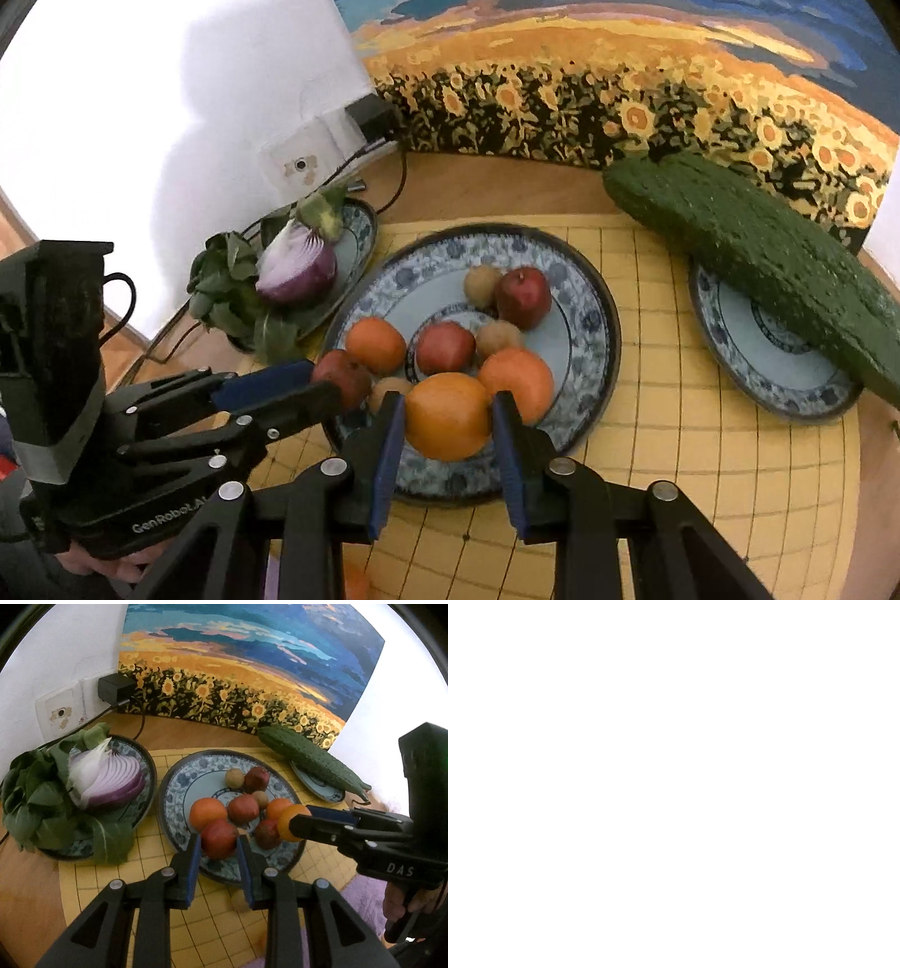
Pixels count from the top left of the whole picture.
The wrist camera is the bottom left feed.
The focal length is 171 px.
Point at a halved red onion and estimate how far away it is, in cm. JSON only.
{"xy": [112, 779], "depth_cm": 12.2}
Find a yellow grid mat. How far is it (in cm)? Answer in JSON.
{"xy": [84, 872], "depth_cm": 11.2}
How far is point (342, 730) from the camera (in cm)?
31.2
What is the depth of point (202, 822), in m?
0.15
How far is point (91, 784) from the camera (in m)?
0.11
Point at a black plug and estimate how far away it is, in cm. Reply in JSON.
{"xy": [114, 686], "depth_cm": 19.1}
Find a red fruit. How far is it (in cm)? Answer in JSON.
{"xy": [219, 839], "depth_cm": 12.1}
